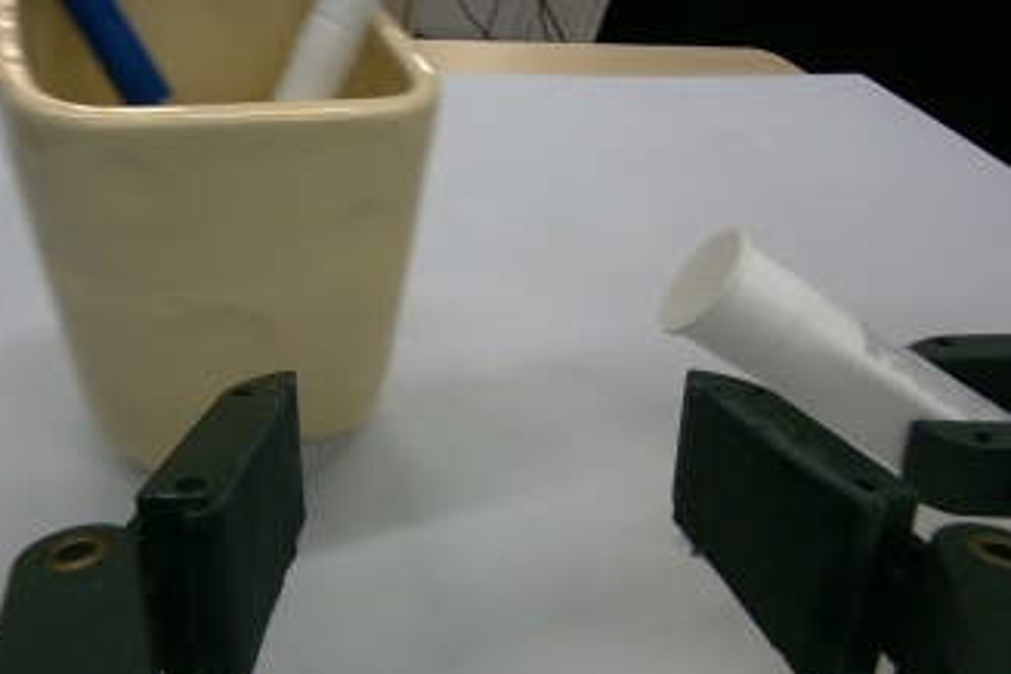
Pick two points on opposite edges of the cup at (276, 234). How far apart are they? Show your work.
Physical span ≈ 7.8 cm
Edges: (35, 234), (412, 234)
Span in the image = 412 − 35 = 377 px
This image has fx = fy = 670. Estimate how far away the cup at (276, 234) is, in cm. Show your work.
Distance from the camera = focal length × physical span ÷ span in the image = 670 × 7.8 ÷ 377 = 13.9 cm
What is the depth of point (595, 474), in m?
0.224
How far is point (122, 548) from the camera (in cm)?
6.7
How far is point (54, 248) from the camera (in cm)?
13.1
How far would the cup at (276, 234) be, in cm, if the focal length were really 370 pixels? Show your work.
Distance from the camera = focal length × physical span ÷ span in the image = 370 × 7.8 ÷ 377 = 7.7 cm
